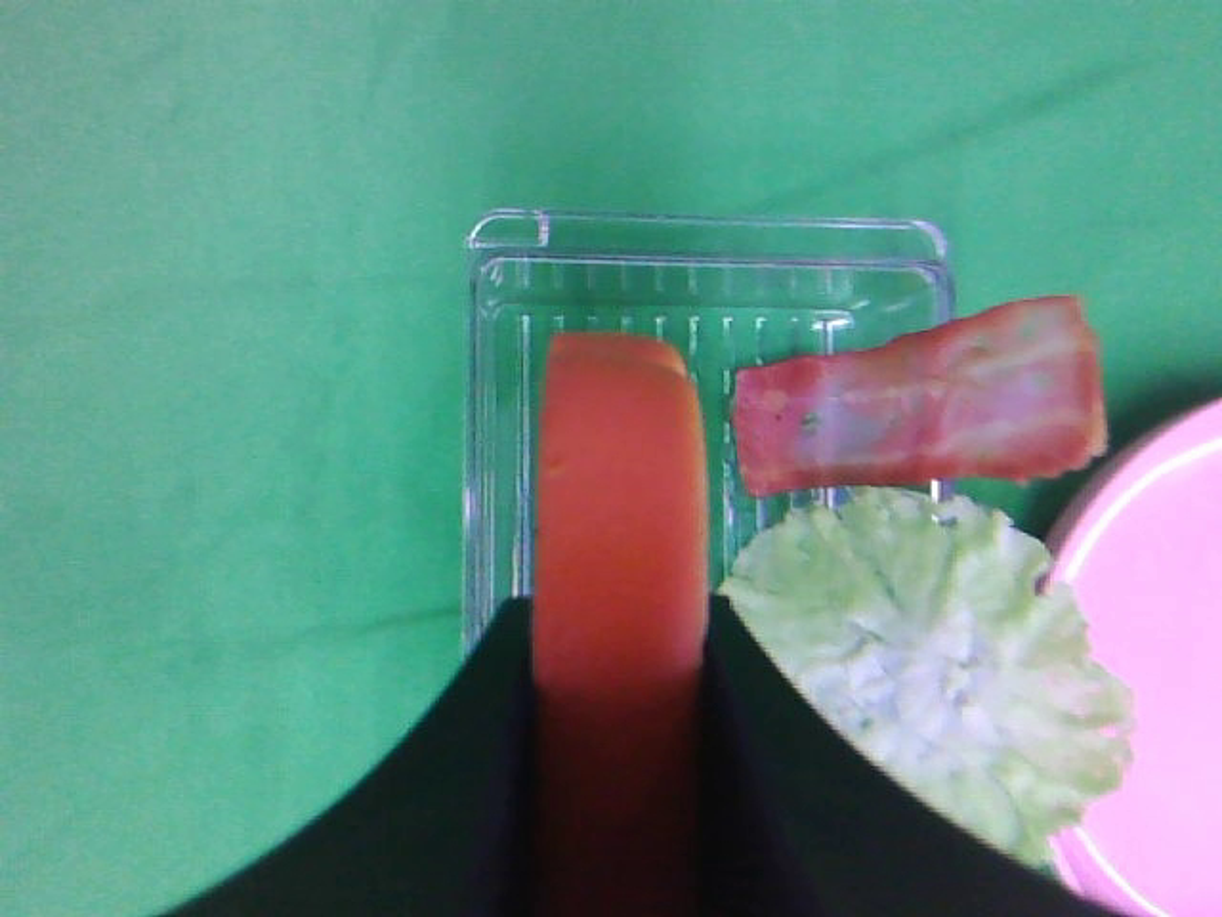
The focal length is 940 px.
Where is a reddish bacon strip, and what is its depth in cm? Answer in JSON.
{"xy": [990, 392], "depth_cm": 24.0}
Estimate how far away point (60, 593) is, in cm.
27.3
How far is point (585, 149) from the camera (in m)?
0.291
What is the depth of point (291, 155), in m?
0.278
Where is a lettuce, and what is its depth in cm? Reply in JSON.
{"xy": [902, 606], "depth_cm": 26.5}
